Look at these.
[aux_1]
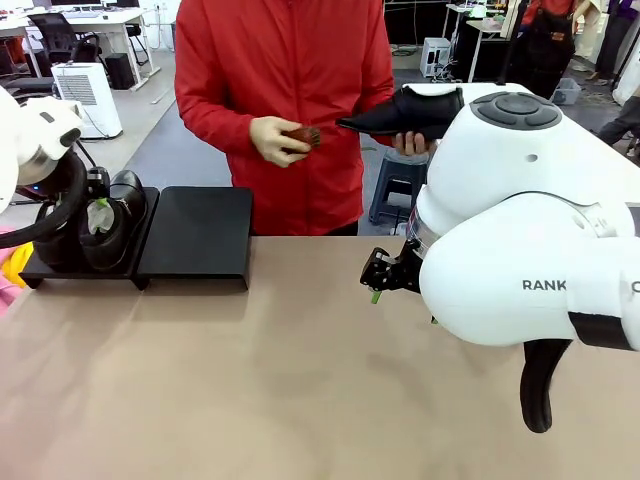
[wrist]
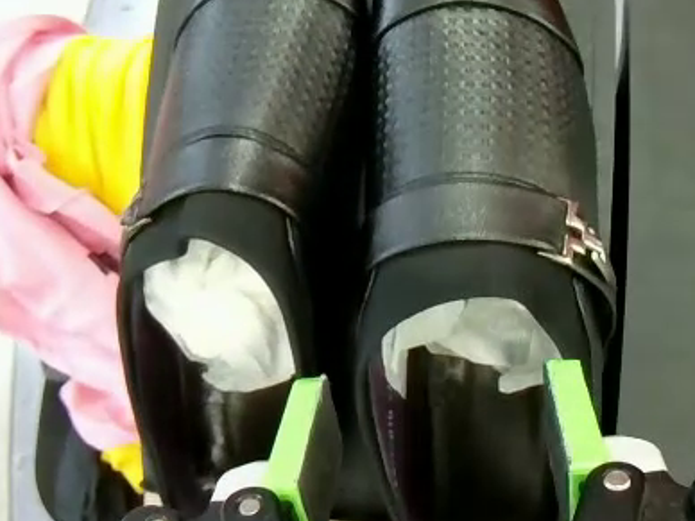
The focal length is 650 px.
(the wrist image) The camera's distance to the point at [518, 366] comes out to 18.2 centimetres.
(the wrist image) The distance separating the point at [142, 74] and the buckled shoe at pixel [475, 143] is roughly 48.4 centimetres.
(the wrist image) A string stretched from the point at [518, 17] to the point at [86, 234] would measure 54.4 centimetres.
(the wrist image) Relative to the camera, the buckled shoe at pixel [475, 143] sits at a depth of 19.6 centimetres.
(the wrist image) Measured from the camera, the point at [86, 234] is 64.3 centimetres away.
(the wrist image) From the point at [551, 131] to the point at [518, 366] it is 7.8 centimetres.
